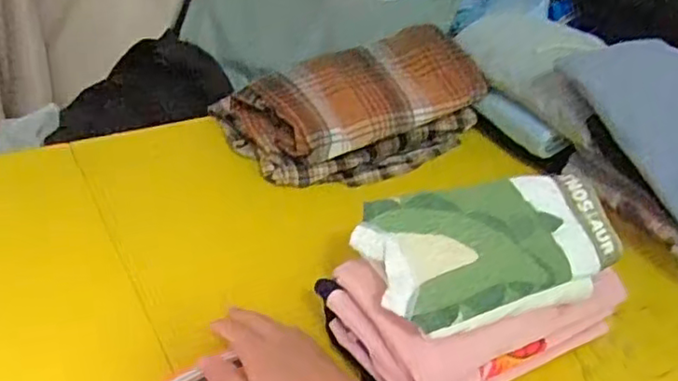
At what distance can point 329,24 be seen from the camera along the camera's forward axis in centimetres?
95.9

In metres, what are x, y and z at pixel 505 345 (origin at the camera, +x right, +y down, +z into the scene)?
(0.127, 0.118, 0.495)

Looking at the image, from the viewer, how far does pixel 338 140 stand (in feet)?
2.310

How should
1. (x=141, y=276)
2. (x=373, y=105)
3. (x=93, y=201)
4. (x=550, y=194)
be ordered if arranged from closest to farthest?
1. (x=550, y=194)
2. (x=141, y=276)
3. (x=93, y=201)
4. (x=373, y=105)

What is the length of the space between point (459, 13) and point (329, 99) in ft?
1.072

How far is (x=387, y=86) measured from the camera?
2.476 ft

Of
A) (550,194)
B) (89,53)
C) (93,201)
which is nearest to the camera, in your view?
(550,194)

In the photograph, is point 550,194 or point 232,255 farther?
point 232,255

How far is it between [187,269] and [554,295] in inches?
12.52

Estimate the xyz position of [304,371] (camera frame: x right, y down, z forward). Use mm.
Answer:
(-23, 121, 435)

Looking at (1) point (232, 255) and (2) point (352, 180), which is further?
(2) point (352, 180)

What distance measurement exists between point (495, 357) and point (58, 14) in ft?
3.035

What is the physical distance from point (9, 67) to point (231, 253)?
2.320 ft

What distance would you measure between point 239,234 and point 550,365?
1.008ft

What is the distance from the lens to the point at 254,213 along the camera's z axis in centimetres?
66.6

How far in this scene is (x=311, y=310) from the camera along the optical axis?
54.6cm

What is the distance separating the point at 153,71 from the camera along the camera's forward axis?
0.933 m

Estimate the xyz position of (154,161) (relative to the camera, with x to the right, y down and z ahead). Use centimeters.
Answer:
(-20.9, -3.3, 73.0)

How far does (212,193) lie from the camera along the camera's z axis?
0.698 meters

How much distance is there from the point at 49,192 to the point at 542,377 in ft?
1.648

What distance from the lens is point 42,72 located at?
1.097m

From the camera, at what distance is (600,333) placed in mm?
532

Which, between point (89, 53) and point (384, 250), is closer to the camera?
point (384, 250)
